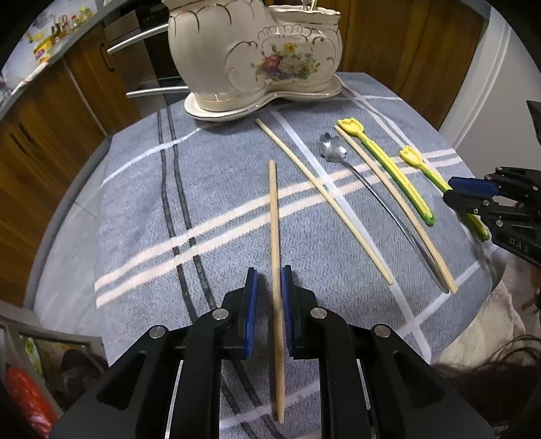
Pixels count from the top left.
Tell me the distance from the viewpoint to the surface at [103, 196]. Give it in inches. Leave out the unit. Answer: 6.5
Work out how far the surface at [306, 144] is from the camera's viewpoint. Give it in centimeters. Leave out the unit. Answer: 18.3
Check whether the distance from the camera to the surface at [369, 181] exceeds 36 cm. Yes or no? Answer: No
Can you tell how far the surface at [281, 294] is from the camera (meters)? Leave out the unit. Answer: 0.121
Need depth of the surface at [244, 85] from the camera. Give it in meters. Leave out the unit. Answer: 0.157
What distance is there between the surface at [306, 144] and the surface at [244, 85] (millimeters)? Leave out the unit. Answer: 80
